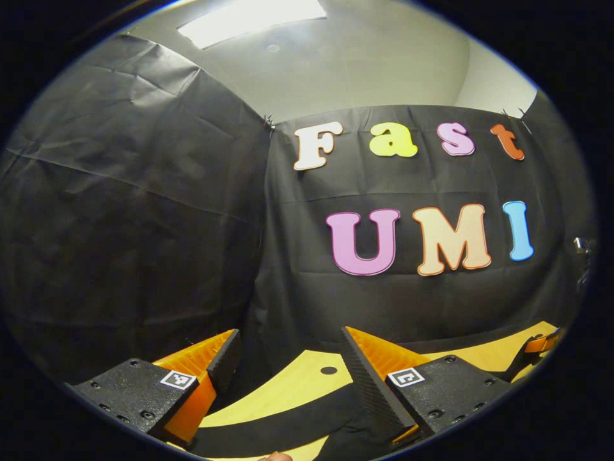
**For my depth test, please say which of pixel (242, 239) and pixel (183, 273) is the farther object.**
pixel (242, 239)

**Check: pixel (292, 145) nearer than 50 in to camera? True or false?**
true

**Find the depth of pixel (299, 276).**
35.2 in

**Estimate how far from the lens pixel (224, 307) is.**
25.2 in

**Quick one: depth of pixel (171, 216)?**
18.2 in

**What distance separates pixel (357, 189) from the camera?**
33.5 in

